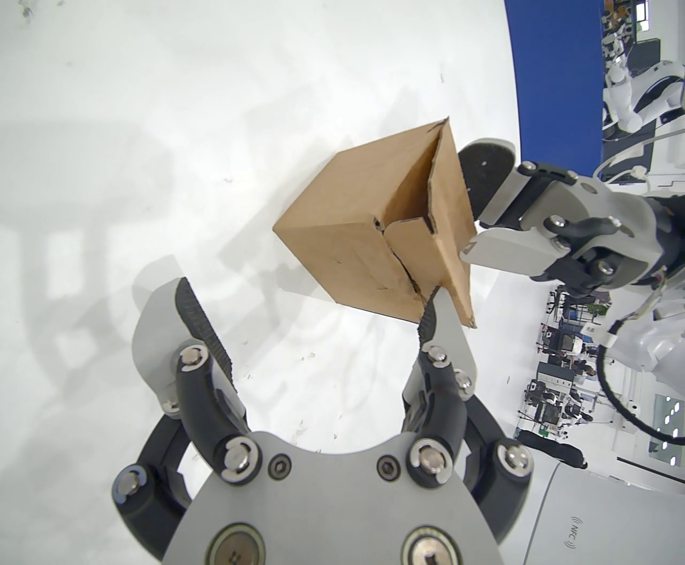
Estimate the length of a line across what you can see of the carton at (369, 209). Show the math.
Physical size ≈ 11.4 cm
Endpoints: (353, 147), (397, 318)
Size in the image = √((397 - 353)² + (318 - 147)²) = 177 px
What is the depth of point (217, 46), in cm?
12.1
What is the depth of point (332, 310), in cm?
20.6
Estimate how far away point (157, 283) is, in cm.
12.1
